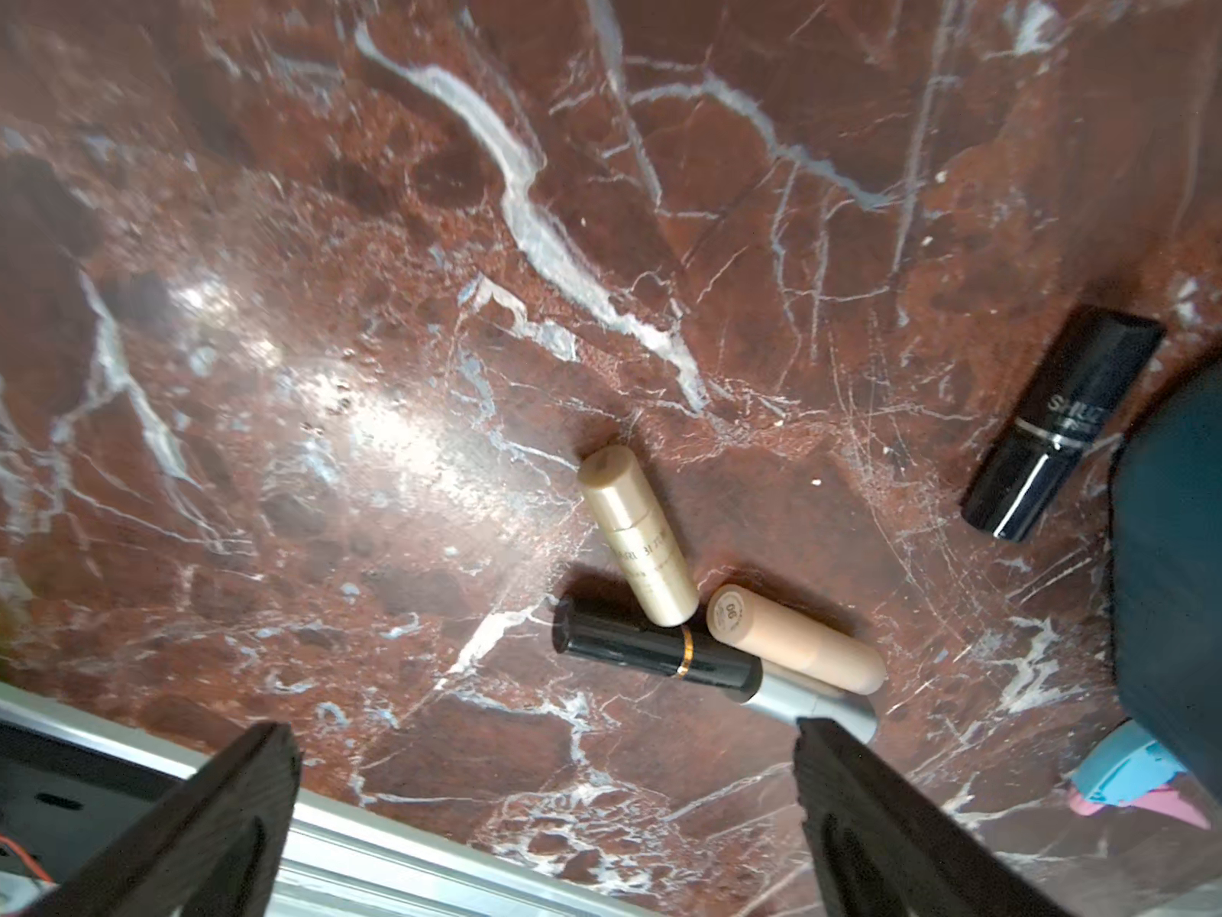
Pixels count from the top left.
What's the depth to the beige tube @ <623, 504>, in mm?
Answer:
153
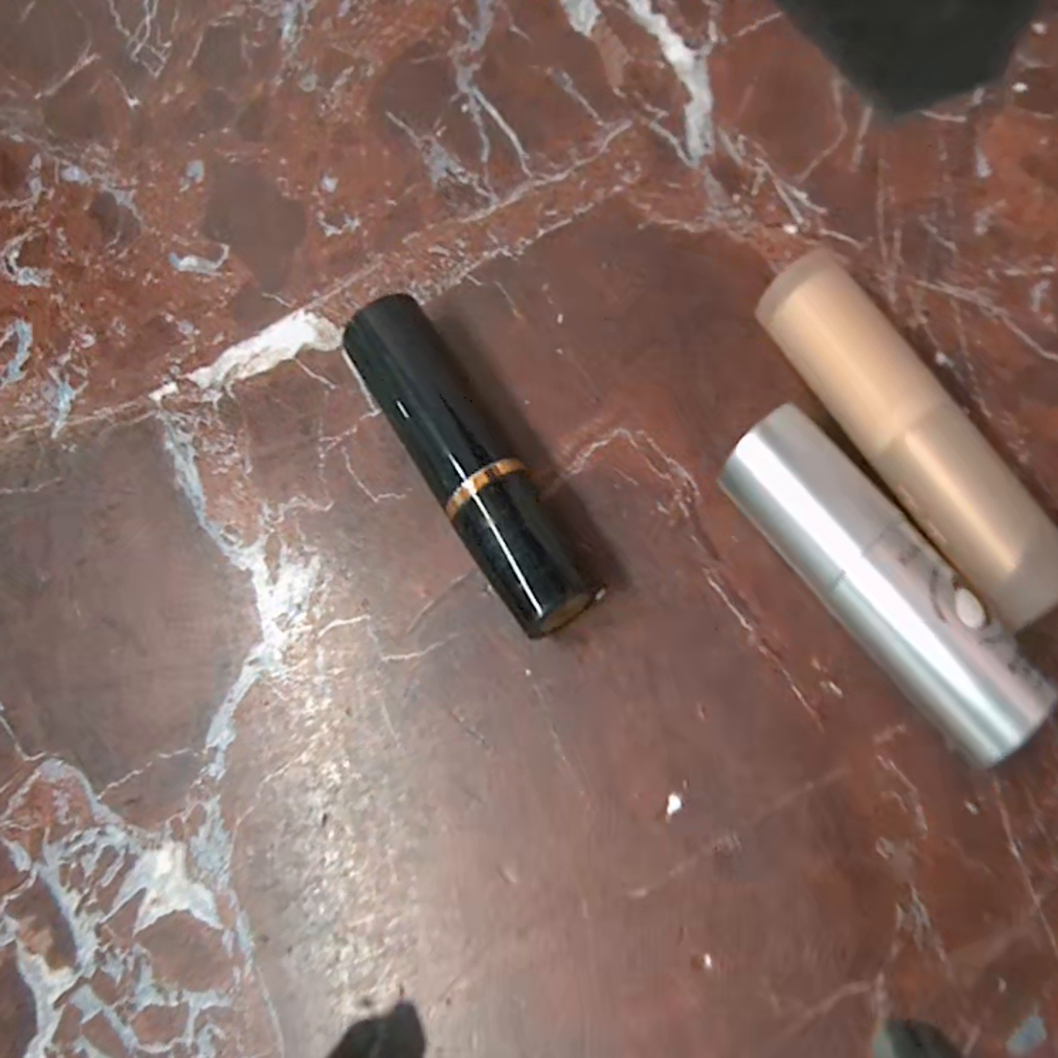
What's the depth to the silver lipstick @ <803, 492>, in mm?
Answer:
191
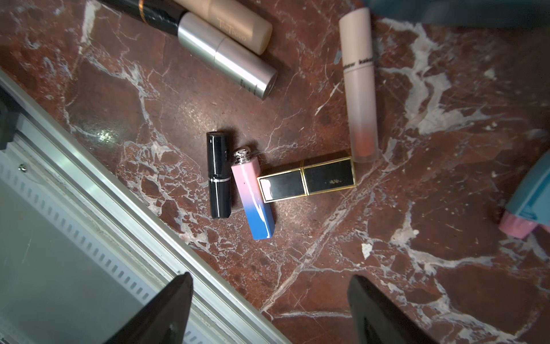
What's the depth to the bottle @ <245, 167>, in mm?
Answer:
163
